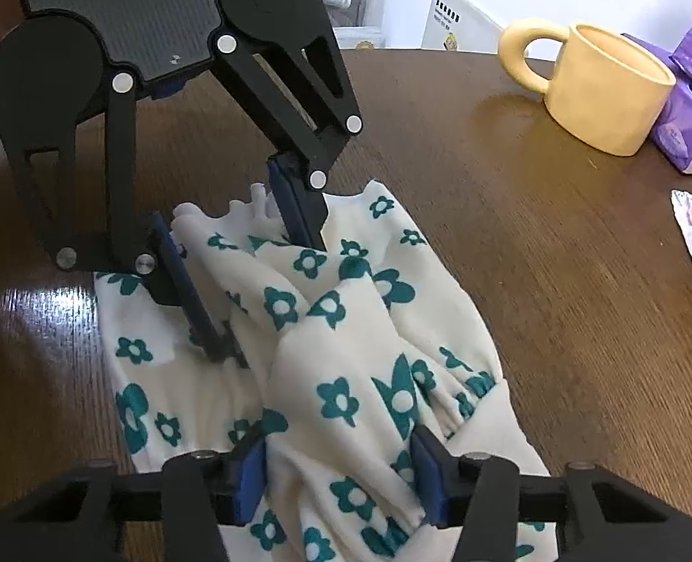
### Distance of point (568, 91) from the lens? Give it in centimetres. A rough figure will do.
Estimated at 32 centimetres.

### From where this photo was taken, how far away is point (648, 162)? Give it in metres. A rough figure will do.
It's roughly 0.34 metres from the lens.

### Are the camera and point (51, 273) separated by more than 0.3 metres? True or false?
False.

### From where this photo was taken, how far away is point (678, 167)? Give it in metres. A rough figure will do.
Close to 0.34 metres.

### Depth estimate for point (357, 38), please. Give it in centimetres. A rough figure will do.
It's 142 centimetres away.

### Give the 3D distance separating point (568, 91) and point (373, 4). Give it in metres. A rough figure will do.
Somewhere around 1.39 metres.

